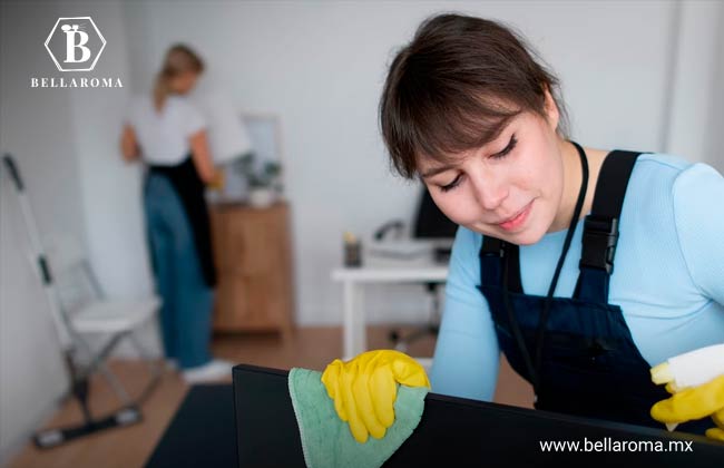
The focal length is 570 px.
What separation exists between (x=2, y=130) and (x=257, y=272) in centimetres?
197

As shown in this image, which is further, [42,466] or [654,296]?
[42,466]

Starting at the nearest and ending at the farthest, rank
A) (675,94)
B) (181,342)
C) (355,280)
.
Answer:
1. (675,94)
2. (355,280)
3. (181,342)

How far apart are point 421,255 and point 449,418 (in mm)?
1687

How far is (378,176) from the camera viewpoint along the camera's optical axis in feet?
6.86

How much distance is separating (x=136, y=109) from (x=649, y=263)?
1539 millimetres

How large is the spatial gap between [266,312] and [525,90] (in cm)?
234

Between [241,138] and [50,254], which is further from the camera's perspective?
[241,138]

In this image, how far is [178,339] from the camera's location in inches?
94.7

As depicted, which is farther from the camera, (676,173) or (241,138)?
(241,138)

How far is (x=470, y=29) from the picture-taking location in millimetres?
549

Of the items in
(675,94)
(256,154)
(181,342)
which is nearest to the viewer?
(675,94)

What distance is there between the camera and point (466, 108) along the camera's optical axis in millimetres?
527

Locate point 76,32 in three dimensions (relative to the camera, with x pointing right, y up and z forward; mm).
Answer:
(-320, 225, 643)

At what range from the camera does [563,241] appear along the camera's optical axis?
2.36ft

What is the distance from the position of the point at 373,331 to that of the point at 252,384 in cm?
217

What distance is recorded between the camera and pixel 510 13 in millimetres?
631

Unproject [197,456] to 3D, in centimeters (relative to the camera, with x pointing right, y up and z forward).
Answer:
(-21, -28, 72)

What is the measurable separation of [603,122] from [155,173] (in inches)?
74.4

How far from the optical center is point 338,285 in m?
2.90

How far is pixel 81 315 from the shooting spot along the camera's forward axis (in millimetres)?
2057

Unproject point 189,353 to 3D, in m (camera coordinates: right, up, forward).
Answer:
(-0.72, -0.50, 2.40)

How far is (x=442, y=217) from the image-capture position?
2572mm
